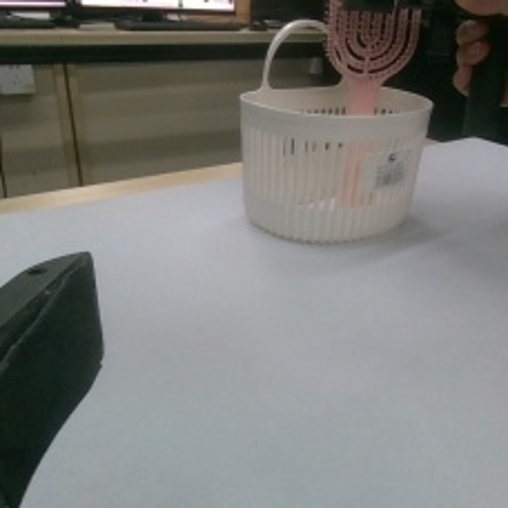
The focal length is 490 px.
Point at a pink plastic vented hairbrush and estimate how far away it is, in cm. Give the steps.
Pixel: (370, 36)
Opposite edges: (328, 44), (415, 44)
Span in pixels = 415 - 328 = 87 px
Physical span ~ 6.4 cm
Depth = focal length * physical span / span in pixels = 490 * 6.4 / 87 = 36.0 cm
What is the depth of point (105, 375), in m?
0.237
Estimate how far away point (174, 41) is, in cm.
140.0
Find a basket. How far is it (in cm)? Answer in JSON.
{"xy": [328, 161], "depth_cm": 34.0}
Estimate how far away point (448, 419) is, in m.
0.220
